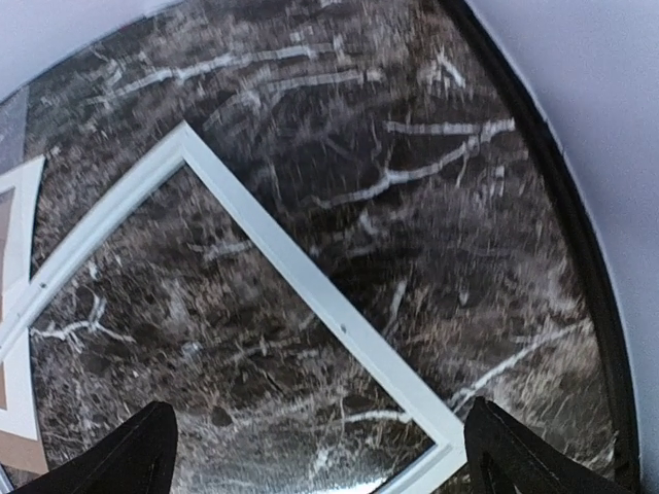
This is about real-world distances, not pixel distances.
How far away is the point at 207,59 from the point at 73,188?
0.189m

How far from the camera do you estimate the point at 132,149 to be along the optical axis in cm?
29.3

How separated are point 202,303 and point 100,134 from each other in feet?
0.714

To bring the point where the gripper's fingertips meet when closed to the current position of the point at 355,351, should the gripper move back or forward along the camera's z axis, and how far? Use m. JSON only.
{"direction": "forward", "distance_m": 0.137}

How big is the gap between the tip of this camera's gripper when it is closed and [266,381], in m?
0.150

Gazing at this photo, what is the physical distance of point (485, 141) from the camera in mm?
260

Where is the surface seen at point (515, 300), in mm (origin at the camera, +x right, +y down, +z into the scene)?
(142, 38, 228)

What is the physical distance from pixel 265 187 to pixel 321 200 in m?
0.046

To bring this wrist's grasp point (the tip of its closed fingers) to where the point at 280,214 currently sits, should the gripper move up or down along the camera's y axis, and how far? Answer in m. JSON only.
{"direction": "up", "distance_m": 0.076}

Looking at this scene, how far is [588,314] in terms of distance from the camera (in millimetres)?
218

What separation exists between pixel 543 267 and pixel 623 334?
10.5 centimetres

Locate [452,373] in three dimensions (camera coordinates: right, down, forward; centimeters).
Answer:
(9.1, 8.7, 22.2)

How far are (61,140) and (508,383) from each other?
0.487m

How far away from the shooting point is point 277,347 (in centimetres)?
23.8

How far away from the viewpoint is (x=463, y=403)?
8.47 inches

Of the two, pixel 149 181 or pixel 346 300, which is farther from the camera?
pixel 149 181

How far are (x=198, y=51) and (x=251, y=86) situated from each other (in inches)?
3.55

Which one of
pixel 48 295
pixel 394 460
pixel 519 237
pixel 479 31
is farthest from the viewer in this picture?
pixel 479 31

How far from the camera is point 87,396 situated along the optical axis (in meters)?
0.240

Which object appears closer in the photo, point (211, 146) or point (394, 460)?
point (394, 460)

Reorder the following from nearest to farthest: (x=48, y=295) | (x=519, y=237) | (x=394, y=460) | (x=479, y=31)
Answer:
(x=394, y=460)
(x=519, y=237)
(x=48, y=295)
(x=479, y=31)

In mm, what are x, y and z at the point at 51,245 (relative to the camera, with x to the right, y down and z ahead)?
(-265, -2, 279)

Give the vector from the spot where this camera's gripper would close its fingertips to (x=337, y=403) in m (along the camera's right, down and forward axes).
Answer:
(0.011, 0.055, 0.131)

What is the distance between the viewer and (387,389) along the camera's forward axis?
0.729 ft

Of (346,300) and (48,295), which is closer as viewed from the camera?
(346,300)

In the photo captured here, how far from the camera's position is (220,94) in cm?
29.7

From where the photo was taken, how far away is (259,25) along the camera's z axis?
0.317m
